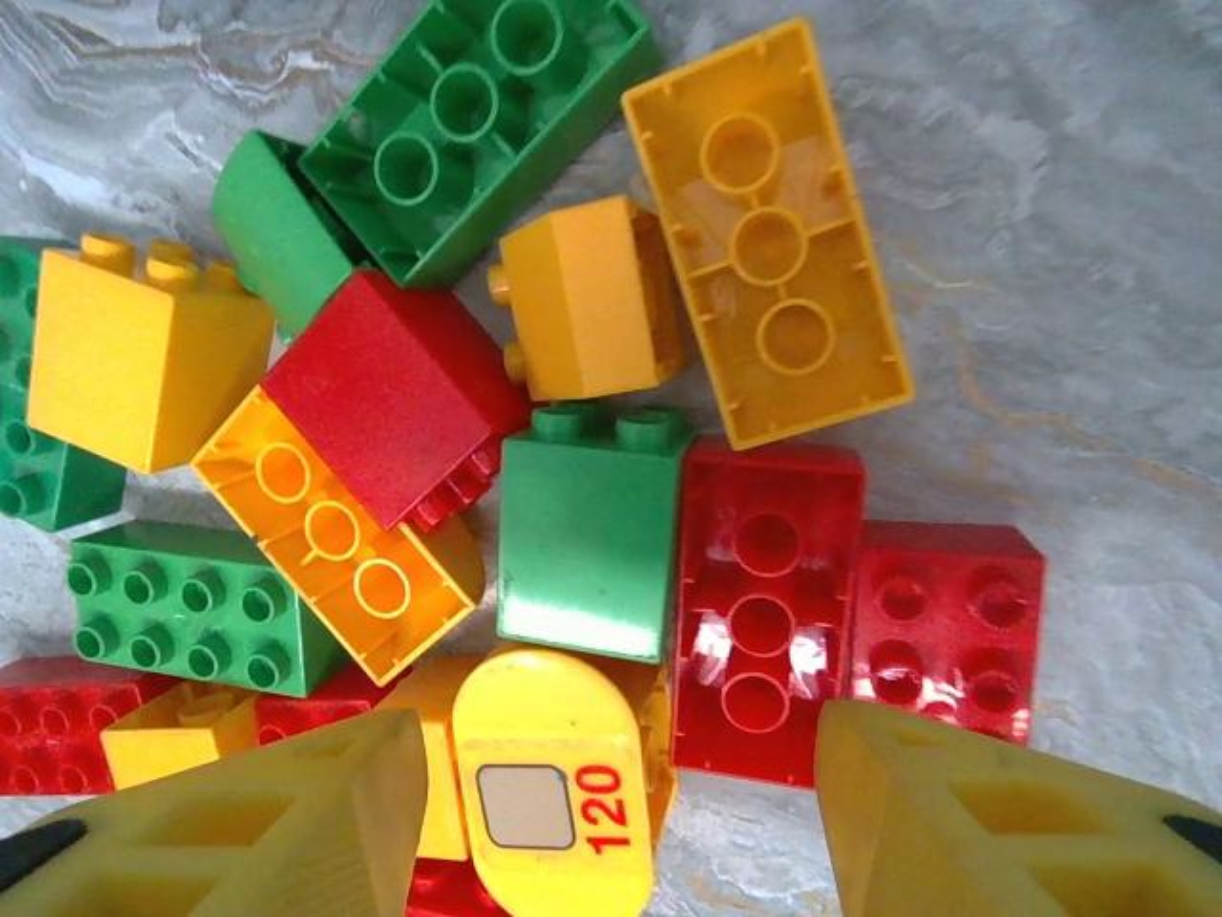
Relative to the red lego at (392, 383), the yellow brick at (149, 352) is, in the camera's directions, 2.0 in left, 0.3 in up and 0.4 in forward.
Looking at the image, the red lego at (392, 383) is positioned relative to the green brick at (489, 96) in this vertical direction: down.
To place the green brick at (489, 96) at the yellow brick at (149, 352), the robot would have to move it horizontally to the left in the image.
